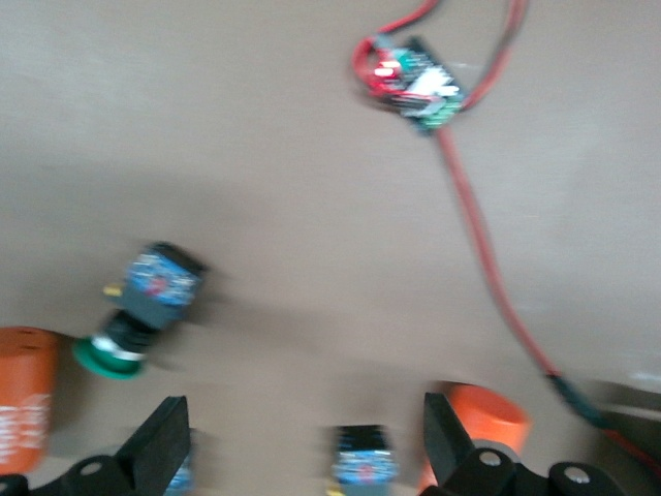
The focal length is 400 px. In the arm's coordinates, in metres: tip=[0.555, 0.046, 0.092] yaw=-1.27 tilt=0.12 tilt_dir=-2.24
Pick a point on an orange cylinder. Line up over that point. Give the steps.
Orange cylinder: pixel (28, 348)
Spot straight below the gripper: (307, 317)
Offset right in the picture ≈ -0.163 m
Offset up in the picture ≈ -0.004 m
Picture right, in the arm's axes = (cos(yaw), sin(yaw)) = (cos(-1.27), sin(-1.27)) = (0.296, -0.955)
Picture up, in the arm's axes = (-sin(yaw), cos(yaw)) = (0.955, 0.296)
Move = offset right × picture right + offset up × picture up = -0.163 × (0.296, -0.955) + (-0.004) × (0.955, 0.296) = (-0.052, 0.154) m
Target = tip + move = (0.555, 0.046) + (-0.052, 0.154) = (0.503, 0.200) m
Length of the move = √((-0.052)² + 0.154²) = 0.163 m
Lined up already (within 0.02 m)? 0.163 ≥ 0.02, so no
